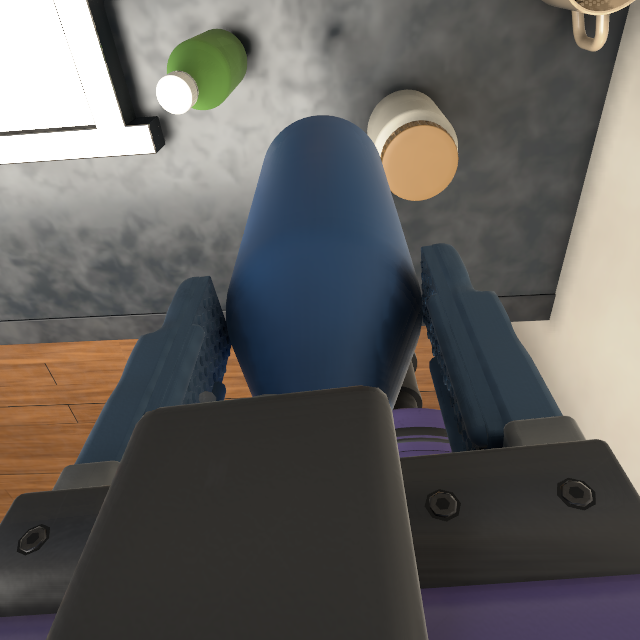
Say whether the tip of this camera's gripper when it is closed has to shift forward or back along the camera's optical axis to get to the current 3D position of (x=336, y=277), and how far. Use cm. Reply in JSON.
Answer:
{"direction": "back", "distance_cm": 2.6}

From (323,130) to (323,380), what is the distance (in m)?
0.151

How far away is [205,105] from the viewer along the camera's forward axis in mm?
452

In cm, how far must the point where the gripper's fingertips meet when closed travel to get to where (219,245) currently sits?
56.1

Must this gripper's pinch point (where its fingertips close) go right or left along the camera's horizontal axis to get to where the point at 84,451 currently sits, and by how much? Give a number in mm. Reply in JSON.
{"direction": "left", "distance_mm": 49}

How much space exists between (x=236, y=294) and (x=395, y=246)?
5.3 centimetres

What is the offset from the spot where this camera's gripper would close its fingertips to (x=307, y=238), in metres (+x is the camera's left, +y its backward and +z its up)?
(0.004, 0.018, 0.016)

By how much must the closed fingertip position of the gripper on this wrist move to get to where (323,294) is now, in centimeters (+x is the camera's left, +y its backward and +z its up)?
(-0.1, 2.9, -0.1)

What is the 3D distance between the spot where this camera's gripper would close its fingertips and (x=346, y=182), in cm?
4.7

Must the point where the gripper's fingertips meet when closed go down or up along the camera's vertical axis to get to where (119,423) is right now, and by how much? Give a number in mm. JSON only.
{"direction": "down", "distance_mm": 30}

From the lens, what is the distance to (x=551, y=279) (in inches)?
27.95

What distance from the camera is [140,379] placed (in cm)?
11.4

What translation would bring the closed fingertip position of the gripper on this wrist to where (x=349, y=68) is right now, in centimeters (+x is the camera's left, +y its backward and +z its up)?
(-3.4, -39.2, 28.5)

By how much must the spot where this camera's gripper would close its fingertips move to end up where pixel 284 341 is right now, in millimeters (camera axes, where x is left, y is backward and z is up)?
(9, 33, -14)

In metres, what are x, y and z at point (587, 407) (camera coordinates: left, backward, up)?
(-0.363, -0.641, -0.119)

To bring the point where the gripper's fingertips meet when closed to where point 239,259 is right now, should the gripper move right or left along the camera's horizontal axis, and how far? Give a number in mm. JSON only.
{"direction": "left", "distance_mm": 27}

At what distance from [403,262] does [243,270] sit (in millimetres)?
50

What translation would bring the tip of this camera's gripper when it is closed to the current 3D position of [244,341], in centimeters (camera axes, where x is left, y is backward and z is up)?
(2.2, 2.0, -1.4)

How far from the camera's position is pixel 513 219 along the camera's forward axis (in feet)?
2.148

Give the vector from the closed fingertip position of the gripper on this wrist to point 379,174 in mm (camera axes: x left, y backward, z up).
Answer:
(-26, -50, 56)
